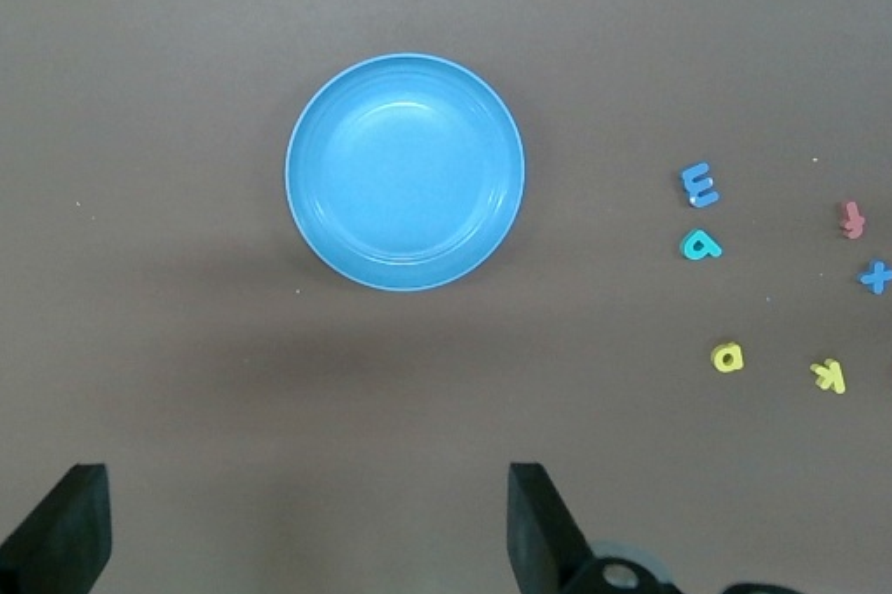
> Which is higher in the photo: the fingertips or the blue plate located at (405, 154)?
The blue plate located at (405, 154).
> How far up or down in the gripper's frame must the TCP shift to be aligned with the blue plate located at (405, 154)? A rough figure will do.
Up: 8 centimeters.
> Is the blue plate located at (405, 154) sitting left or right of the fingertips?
Right.
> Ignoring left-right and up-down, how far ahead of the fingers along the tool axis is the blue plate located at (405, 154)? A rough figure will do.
42 centimeters.
